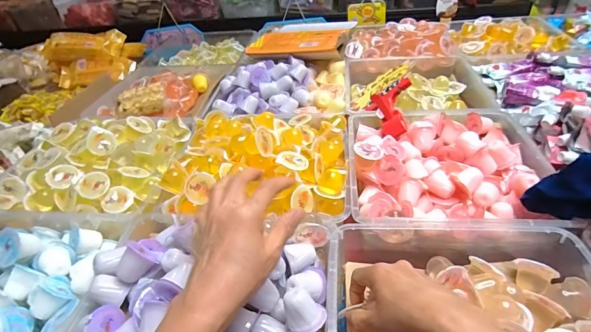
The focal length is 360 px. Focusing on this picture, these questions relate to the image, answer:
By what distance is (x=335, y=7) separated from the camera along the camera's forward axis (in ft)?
6.033

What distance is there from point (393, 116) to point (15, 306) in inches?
23.83

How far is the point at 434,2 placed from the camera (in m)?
1.746

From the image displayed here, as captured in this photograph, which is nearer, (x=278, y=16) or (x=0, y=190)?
(x=0, y=190)

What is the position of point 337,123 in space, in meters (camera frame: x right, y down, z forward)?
(0.079, -0.082, 0.682)

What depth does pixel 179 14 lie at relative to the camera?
1.872 m

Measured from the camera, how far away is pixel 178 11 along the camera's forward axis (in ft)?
6.140

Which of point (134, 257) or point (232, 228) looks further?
point (134, 257)

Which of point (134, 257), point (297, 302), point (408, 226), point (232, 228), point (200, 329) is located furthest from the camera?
point (408, 226)

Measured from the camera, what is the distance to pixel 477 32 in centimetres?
106.5

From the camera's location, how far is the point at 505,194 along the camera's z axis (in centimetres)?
55.0

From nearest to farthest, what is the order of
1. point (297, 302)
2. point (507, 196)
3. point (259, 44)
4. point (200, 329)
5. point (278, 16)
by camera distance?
point (200, 329) → point (297, 302) → point (507, 196) → point (259, 44) → point (278, 16)

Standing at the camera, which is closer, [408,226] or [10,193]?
[408,226]

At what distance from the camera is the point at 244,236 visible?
0.310 metres

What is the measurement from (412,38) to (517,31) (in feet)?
0.966

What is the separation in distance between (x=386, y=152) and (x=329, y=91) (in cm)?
29.7

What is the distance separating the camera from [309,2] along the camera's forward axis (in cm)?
182.1

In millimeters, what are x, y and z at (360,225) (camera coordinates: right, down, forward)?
(87, 80, 484)

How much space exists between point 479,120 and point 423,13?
1355 mm

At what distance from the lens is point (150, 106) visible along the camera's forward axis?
792 millimetres

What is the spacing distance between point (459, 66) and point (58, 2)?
2.060 meters

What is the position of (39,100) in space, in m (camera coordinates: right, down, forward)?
(-0.682, -0.174, 0.957)

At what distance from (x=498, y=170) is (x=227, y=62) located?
2.602ft
